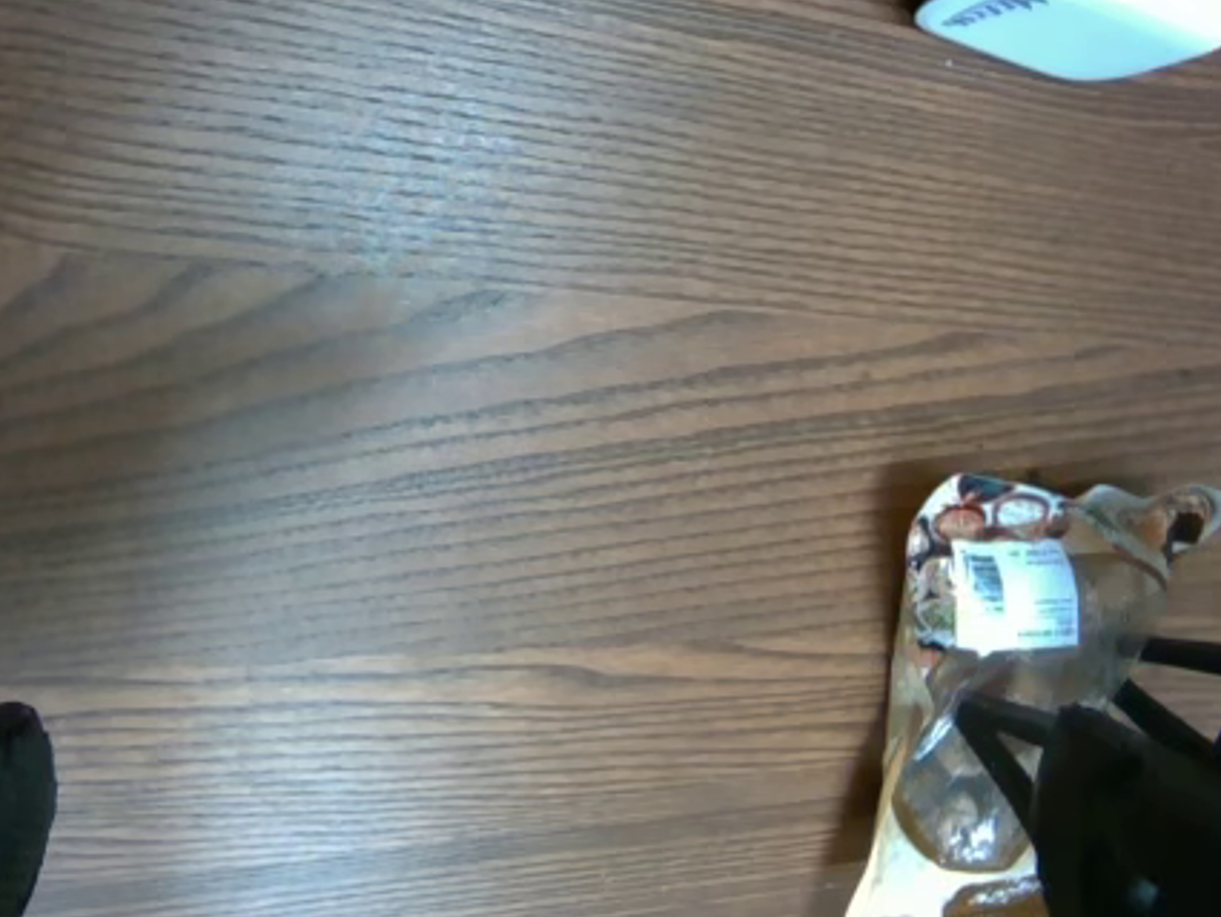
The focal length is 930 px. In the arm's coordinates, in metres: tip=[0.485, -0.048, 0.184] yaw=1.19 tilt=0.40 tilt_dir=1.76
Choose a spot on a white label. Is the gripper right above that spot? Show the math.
White label: pixel (1013, 574)
Going straight down, the gripper lands at: (306, 395)
Gap right in the image ≈ 0.245 m
Gap up in the image ≈ -0.076 m
Image right, in the arm's axes = (cos(yaw), sin(yaw)) = (cos(1.19), sin(1.19)) = (0.372, 0.928)
Image up, in the arm's axes = (-sin(yaw), cos(yaw)) = (-0.928, 0.372)
Move = gap right × image right + gap up × image up = 0.245 × (0.372, 0.928) + (-0.076) × (-0.928, 0.372) = (0.162, 0.199) m
Goal = tip + move = (0.485, -0.048) + (0.162, 0.199) = (0.647, 0.151) m
Length of the move = √(0.162² + 0.199²) = 0.257 m
Lined up (within 0.02 m)? 0.257 ≥ 0.02, so no
